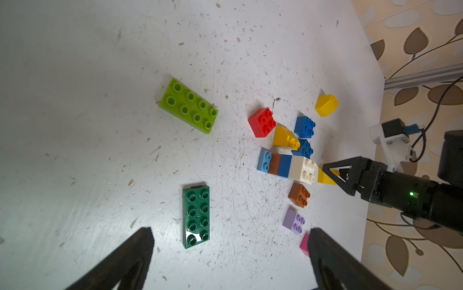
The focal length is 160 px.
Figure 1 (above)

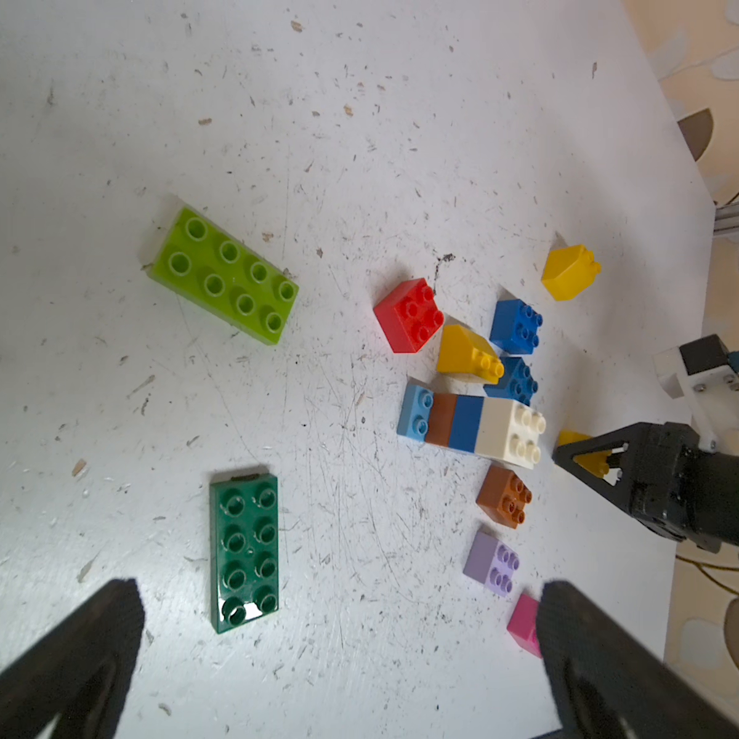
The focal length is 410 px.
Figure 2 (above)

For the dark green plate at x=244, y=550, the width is 3.4 centimeters.
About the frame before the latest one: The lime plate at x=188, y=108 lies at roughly 18.1 centimeters from the camera.
